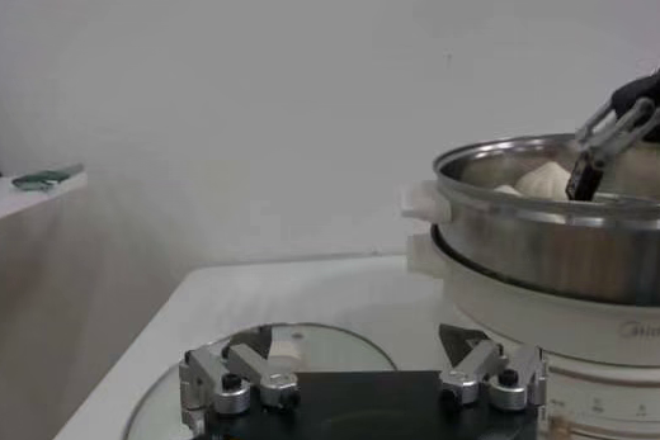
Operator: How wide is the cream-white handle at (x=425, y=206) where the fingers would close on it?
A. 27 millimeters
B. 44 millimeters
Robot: B. 44 millimeters
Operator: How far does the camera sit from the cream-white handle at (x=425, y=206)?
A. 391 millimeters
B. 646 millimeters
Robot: A. 391 millimeters
